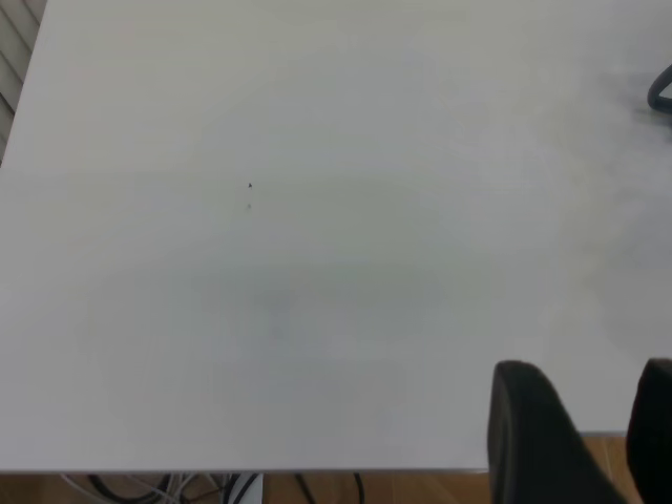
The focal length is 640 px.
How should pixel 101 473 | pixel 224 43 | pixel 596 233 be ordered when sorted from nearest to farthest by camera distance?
pixel 101 473
pixel 596 233
pixel 224 43

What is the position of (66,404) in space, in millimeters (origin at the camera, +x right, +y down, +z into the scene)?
(-197, 104, 463)

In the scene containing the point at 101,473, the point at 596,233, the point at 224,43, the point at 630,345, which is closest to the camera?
the point at 101,473

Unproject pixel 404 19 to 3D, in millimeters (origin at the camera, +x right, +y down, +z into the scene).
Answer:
(60, -235, 632)

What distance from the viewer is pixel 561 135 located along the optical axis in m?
0.568

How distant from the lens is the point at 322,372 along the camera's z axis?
0.472m

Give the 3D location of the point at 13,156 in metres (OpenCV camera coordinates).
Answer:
(-0.284, -0.089, 0.560)

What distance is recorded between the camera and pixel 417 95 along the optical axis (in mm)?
590

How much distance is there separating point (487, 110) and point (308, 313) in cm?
25.1

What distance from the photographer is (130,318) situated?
19.38 inches

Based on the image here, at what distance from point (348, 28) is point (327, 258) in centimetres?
25.1

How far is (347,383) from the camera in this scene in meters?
0.468

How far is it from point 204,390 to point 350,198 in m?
0.195

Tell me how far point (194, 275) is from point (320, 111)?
0.191 m

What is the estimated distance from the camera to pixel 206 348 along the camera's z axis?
48.1cm

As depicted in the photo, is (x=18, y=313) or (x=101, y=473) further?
(x=18, y=313)

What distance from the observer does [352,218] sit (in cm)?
53.1

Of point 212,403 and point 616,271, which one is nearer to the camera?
point 212,403

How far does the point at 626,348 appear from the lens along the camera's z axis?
47.9 cm

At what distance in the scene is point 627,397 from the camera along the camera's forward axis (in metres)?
0.462

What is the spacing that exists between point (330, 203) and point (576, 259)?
203 millimetres

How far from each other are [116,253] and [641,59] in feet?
1.652

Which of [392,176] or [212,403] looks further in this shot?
[392,176]
